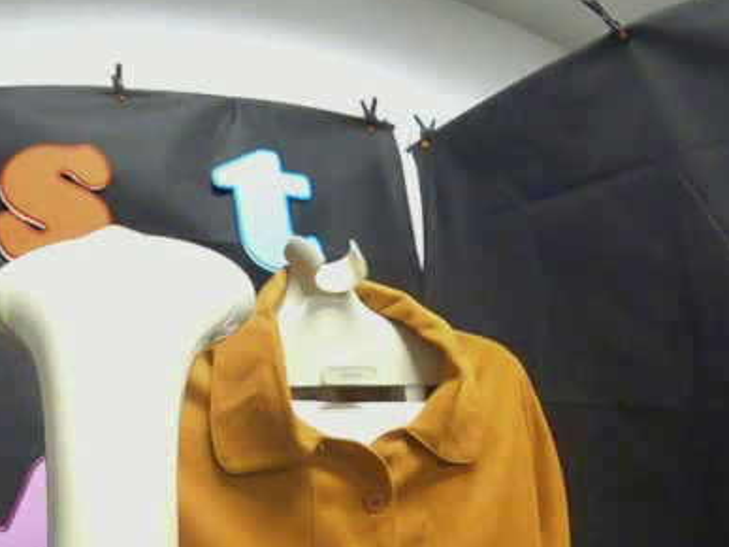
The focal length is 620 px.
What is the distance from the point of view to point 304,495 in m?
0.407

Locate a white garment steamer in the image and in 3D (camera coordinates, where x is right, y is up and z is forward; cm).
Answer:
[112, 538], at (-5.1, -6.3, 11.0)

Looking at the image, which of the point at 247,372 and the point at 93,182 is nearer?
the point at 247,372

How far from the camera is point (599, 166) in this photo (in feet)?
3.381

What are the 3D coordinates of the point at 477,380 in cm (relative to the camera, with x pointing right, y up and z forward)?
(10.0, -9.8, 53.0)

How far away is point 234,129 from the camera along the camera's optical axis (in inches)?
48.35

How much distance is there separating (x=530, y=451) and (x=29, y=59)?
1.156 meters

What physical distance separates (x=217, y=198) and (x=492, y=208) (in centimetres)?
55.3

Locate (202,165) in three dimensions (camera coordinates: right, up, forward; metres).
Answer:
(-0.287, 0.243, 1.145)

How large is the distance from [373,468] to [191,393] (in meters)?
0.148

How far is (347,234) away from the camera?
1281 millimetres

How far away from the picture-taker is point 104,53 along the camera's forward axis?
3.793 ft

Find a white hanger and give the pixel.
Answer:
(324, 297)

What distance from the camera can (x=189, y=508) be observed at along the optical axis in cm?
37.2

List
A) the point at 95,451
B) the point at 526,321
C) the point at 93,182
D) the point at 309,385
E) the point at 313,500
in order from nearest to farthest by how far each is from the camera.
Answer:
1. the point at 95,451
2. the point at 313,500
3. the point at 309,385
4. the point at 93,182
5. the point at 526,321

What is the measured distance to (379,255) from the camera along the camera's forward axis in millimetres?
1316

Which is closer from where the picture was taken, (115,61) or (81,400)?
(81,400)

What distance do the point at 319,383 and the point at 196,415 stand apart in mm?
101

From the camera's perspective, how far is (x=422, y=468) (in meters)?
0.458
